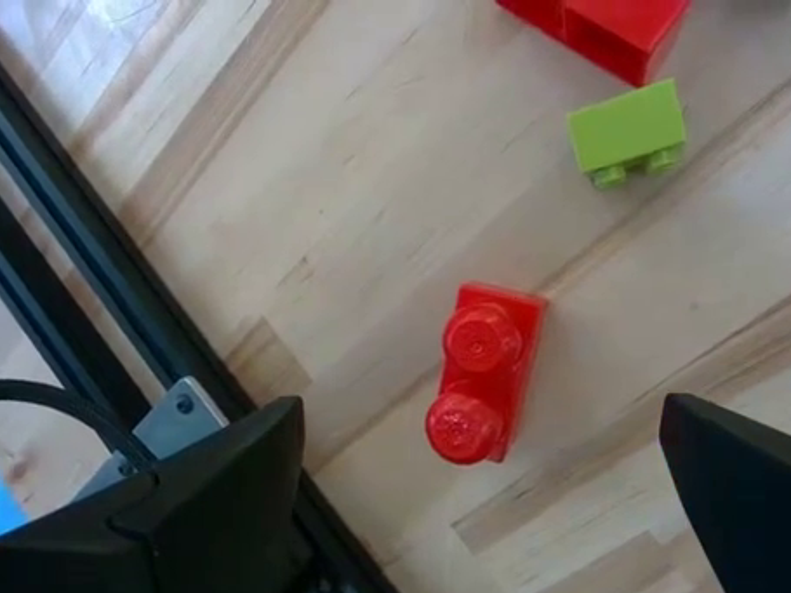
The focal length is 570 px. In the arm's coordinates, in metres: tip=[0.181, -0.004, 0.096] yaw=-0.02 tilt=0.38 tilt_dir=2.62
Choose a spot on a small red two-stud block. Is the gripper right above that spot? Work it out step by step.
Small red two-stud block: at (482, 376)
Going straight down, the gripper lands at: (560, 319)
Offset right in the image ≈ -0.024 m
Offset up in the image ≈ -0.016 m
Image right, in the arm's axes = (cos(yaw), sin(yaw)) = (cos(-0.02), sin(-0.02)) = (1.000, -0.020)
Image up, in the arm's axes = (-sin(yaw), cos(yaw)) = (0.020, 1.000)
Move = offset right × image right + offset up × image up = -0.024 × (1.000, -0.020) + (-0.016) × (0.020, 1.000) = (-0.024, -0.016) m
Target = tip + move = (0.181, -0.004) + (-0.024, -0.016) = (0.157, -0.020) m
Length of the move = √((-0.024)² + (-0.016)²) = 0.029 m
Lined up (within 0.02 m)? 0.029 ≥ 0.02, so no
